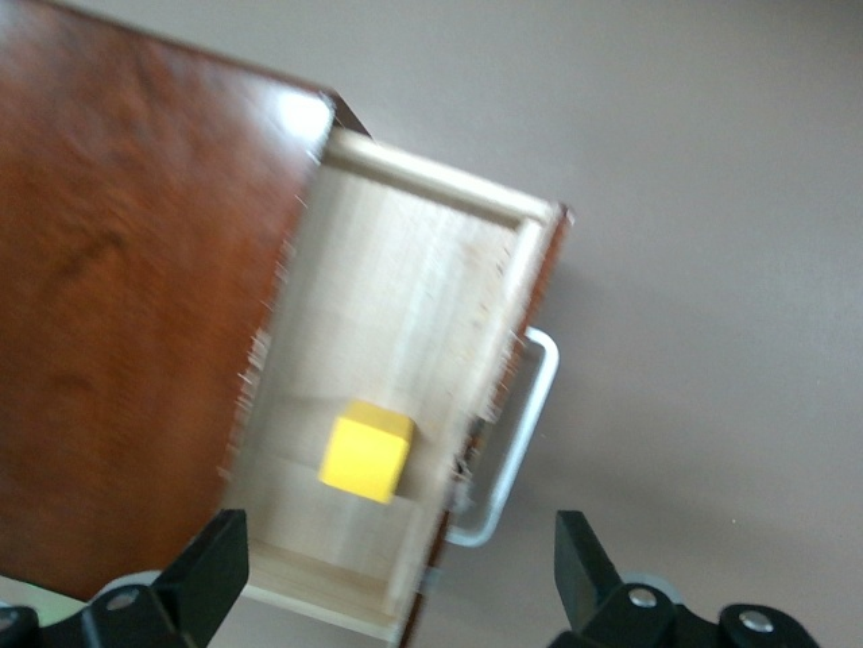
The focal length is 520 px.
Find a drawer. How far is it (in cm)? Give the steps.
Pixel: (393, 297)
Edge pixels: (290, 609), (451, 168)
Apparent span = √((451 − 290)² + (609 − 168)²) = 469 px
Actual span ≈ 32.4 cm
Distance = focal length × actual span / apparent span = 520 × 32.4 / 469 = 35.9 cm
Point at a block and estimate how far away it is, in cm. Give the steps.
Pixel: (367, 451)
Edge pixels: (353, 493), (381, 408)
Apparent span = √((381 − 353)² + (493 − 408)²) = 89 px
Actual span ≈ 6.2 cm
Distance = focal length × actual span / apparent span = 520 × 6.2 / 89 = 36.2 cm
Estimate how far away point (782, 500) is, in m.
0.513
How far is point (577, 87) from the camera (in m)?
0.475
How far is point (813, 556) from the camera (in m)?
0.518
